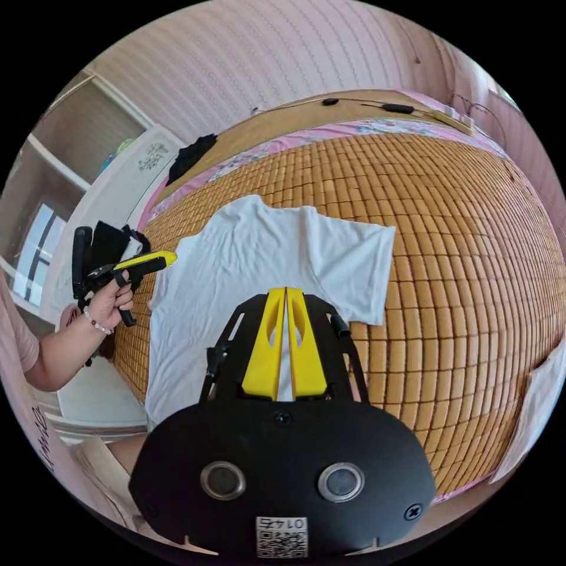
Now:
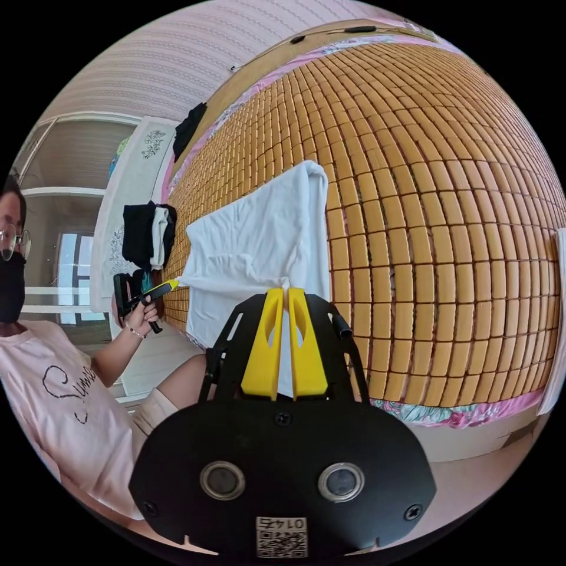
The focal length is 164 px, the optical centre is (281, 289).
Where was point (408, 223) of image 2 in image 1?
[422, 396]
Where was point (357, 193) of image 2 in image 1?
[386, 359]
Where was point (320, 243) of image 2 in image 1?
hidden
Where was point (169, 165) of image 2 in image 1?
[159, 187]
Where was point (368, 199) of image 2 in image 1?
[395, 368]
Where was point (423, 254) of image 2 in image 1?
[424, 421]
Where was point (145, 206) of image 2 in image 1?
[119, 234]
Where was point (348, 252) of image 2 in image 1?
hidden
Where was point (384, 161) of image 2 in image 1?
[420, 326]
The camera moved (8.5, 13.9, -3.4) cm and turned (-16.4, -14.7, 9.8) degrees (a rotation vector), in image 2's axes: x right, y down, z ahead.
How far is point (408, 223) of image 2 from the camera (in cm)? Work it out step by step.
In image 1: (422, 396)
Lens distortion: too large to triangulate
Depth ~ 14.6 cm
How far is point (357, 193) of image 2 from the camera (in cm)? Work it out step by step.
In image 1: (386, 359)
Lens distortion: too large to triangulate
Depth ~ 18.0 cm
